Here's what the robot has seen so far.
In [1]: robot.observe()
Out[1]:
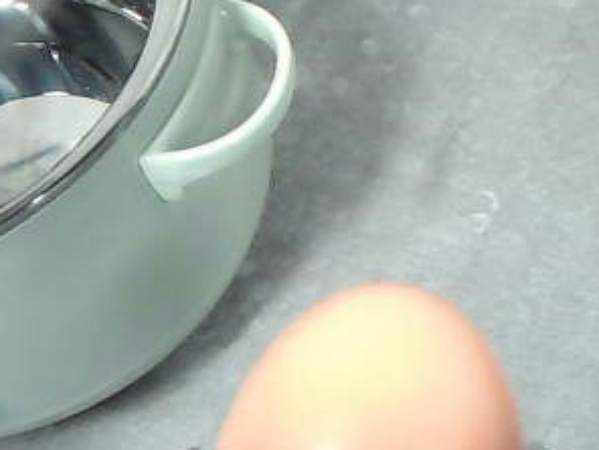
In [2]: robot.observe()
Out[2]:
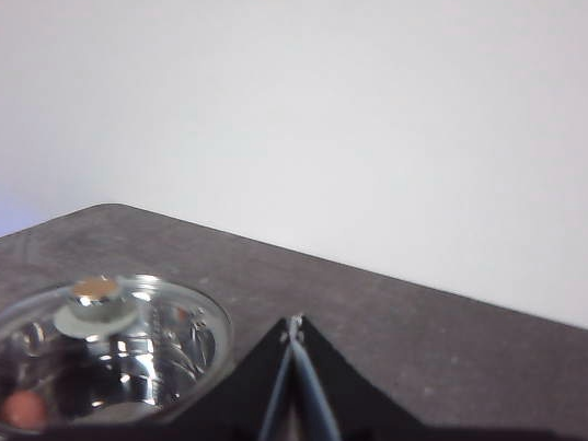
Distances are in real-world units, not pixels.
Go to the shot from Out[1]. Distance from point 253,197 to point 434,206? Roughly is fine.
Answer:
~3 in
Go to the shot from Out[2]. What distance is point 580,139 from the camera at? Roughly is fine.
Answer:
Maybe 27 in.
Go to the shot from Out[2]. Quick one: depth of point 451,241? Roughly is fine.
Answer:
Looks like 33 in.
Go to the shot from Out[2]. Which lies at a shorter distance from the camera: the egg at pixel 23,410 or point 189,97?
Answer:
Going with the egg at pixel 23,410.
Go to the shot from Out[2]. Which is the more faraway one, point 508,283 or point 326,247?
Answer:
Looks like point 326,247.
